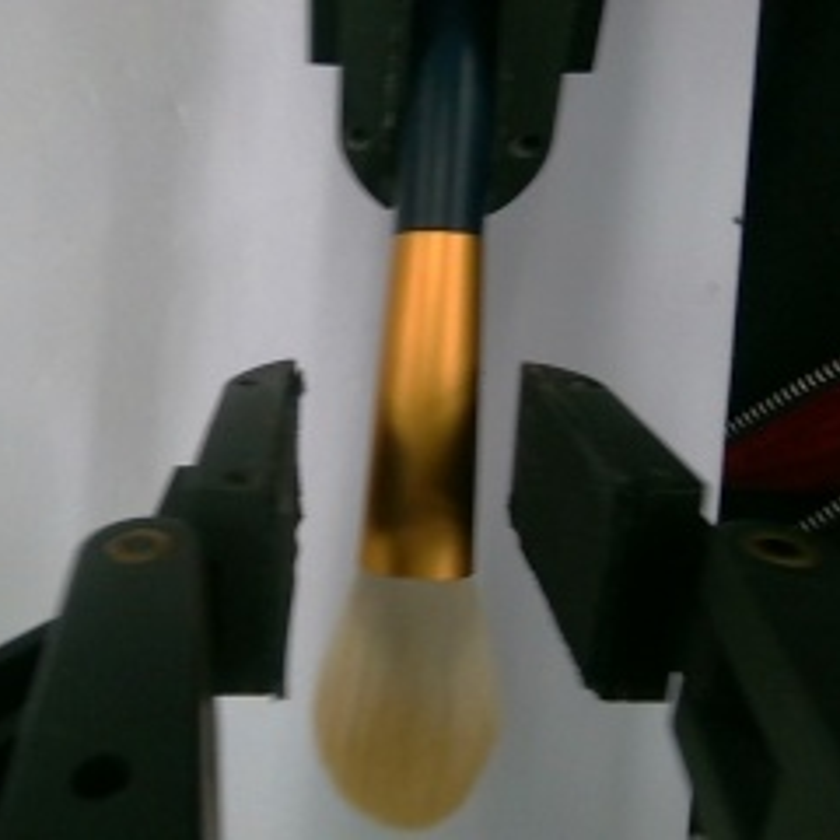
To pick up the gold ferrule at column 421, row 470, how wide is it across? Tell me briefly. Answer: I'd put it at 0.013 m.
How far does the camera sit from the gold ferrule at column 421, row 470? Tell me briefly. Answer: 0.100 m.
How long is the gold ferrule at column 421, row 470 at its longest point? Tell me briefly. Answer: Around 0.045 m long.
